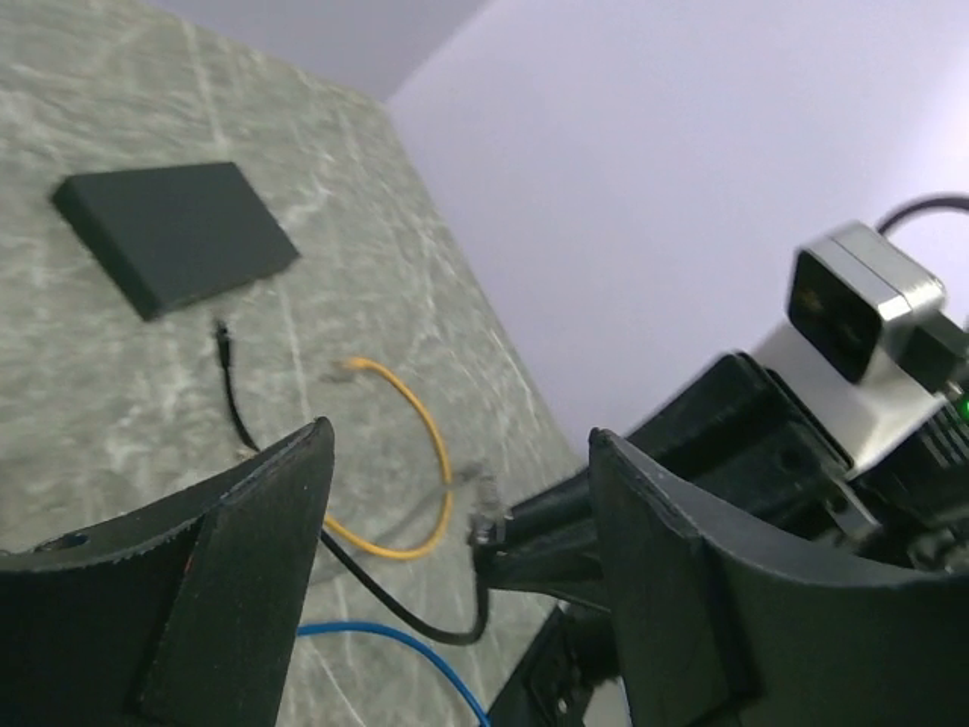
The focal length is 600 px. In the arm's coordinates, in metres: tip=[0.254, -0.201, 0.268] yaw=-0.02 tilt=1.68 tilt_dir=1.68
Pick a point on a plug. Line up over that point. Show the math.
Plug: pixel (485, 526)
Where the gripper would land: (33, 689)
Gap right in the image ≈ 0.057 m
Gap up in the image ≈ 0.020 m
Image right, in the arm's axes = (cos(yaw), sin(yaw)) = (cos(-0.02), sin(-0.02)) = (1.000, -0.020)
Image up, in the arm's axes = (-sin(yaw), cos(yaw)) = (0.020, 1.000)
Move = gap right * image right + gap up * image up = 0.057 * (1.000, -0.020) + 0.020 * (0.020, 1.000) = (0.057, 0.019) m
Goal = tip + move = (0.254, -0.201) + (0.057, 0.019) = (0.311, -0.182) m
Distance to move = sqrt(0.057^2 + 0.019^2) = 0.060 m
Already lined up (within 0.02 m)? 0.060 >= 0.02, so no
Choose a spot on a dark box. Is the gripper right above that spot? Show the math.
Dark box: pixel (174, 235)
Where the gripper would land: (33, 689)
Gap right in the image ≈ -0.072 m, after correcting for the viewing angle (in raw pixels, the point is right of the landing spot)
Gap up in the image ≈ 0.271 m
Image right, in the arm's axes = (cos(yaw), sin(yaw)) = (cos(-0.02), sin(-0.02)) = (1.000, -0.020)
Image up, in the arm's axes = (-sin(yaw), cos(yaw)) = (0.020, 1.000)
Move = gap right * image right + gap up * image up = -0.072 * (1.000, -0.020) + 0.271 * (0.020, 1.000) = (-0.067, 0.272) m
Goal = tip + move = (0.254, -0.201) + (-0.067, 0.272) = (0.187, 0.071) m
Distance to move = sqrt((-0.067)^2 + 0.272^2) = 0.280 m
Lined up (within 0.02 m)? 0.280 >= 0.02, so no
